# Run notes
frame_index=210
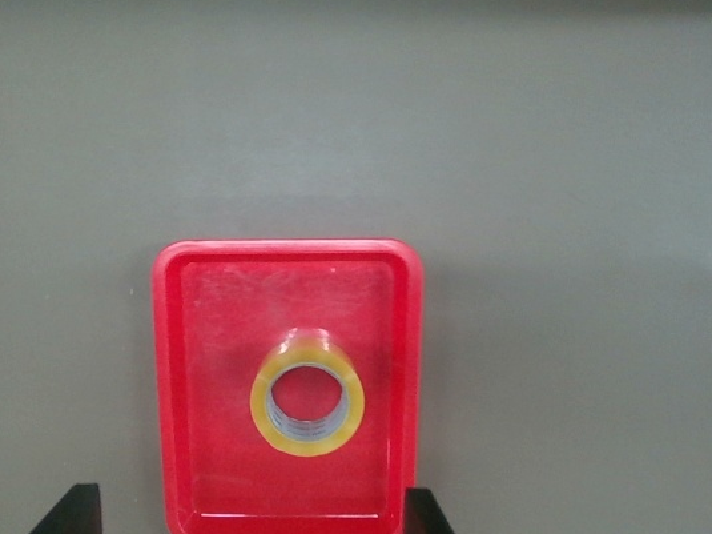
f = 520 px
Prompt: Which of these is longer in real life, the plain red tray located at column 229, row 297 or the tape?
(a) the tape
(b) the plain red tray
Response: b

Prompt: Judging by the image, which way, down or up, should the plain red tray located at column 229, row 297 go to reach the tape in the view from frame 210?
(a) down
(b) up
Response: a

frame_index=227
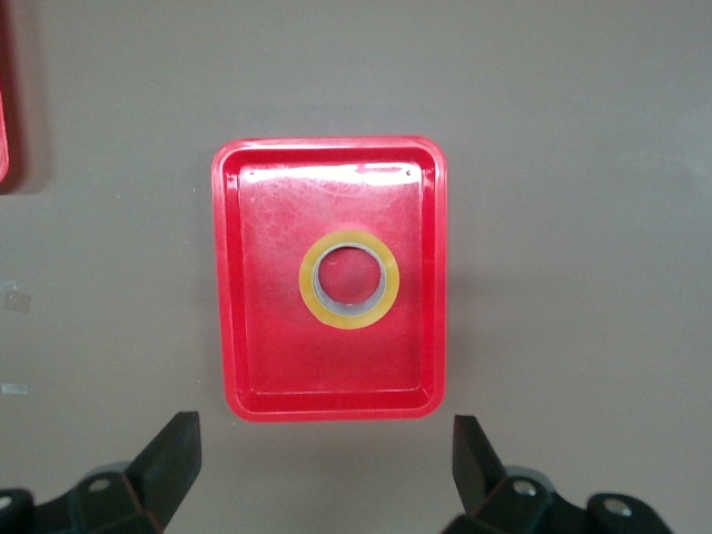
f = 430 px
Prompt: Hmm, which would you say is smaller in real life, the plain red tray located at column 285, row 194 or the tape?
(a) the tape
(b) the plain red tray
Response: a

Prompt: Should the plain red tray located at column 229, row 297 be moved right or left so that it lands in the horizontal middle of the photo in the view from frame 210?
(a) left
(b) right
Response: b

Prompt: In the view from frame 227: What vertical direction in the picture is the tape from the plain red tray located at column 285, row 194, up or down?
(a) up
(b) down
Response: b

